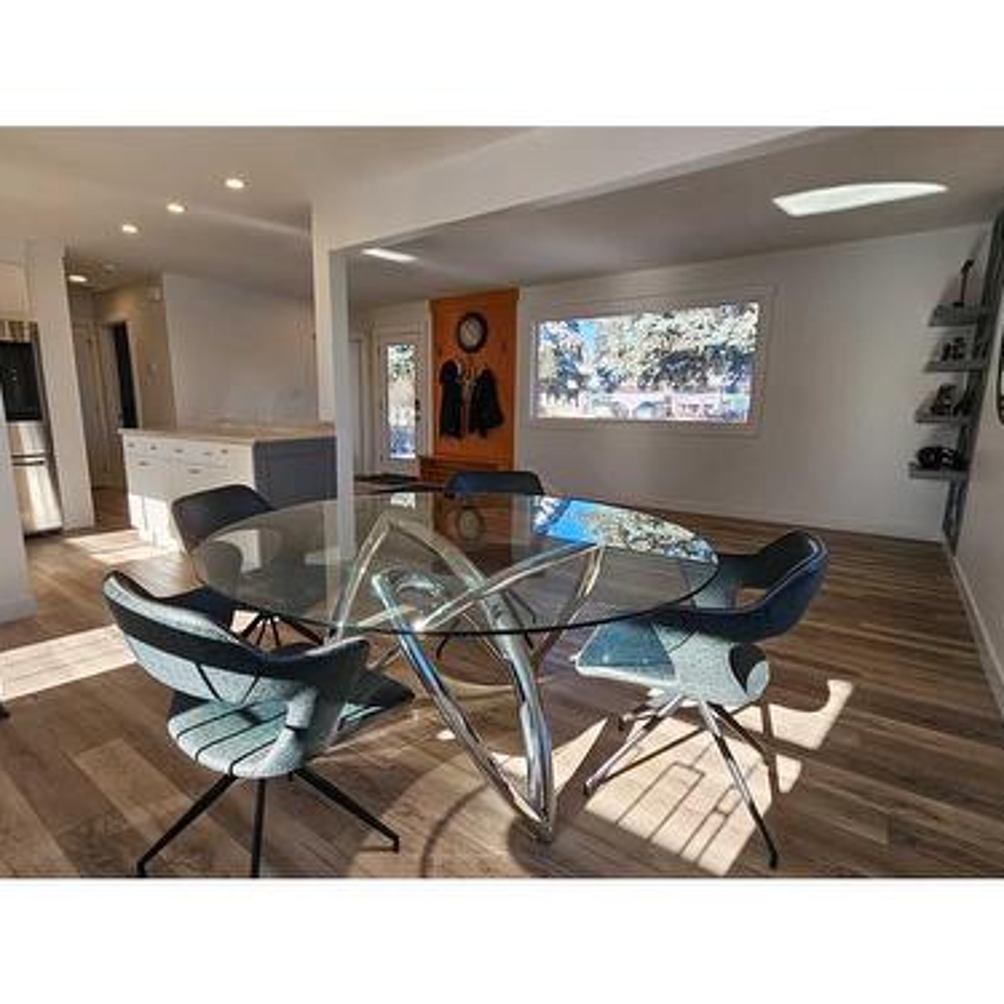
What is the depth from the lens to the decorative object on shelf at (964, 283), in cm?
393.5
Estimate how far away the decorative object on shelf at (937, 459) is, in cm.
377.3
